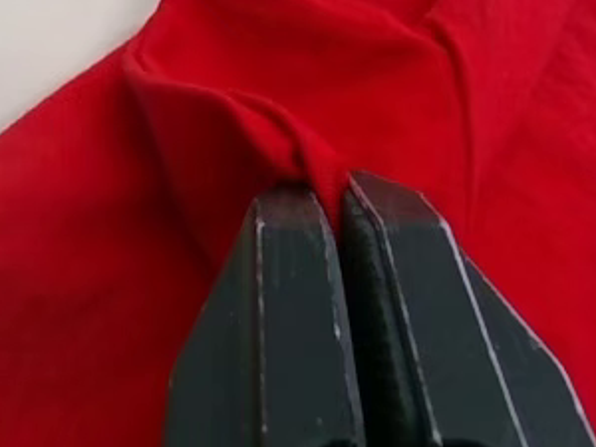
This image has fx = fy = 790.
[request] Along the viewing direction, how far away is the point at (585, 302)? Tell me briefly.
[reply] The depth of the point at (585, 302) is 13.2 cm.
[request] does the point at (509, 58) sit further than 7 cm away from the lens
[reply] yes
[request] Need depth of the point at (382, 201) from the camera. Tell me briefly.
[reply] The point at (382, 201) is at a depth of 8.0 cm.
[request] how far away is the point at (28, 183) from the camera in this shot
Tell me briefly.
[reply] From where the picture was taken, the point at (28, 183) is about 10.0 cm away.
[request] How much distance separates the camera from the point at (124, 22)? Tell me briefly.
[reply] The estimated depth of the point at (124, 22) from the camera is 13.9 cm.
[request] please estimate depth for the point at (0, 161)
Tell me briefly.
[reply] The z-distance from the camera to the point at (0, 161) is 10.3 cm.
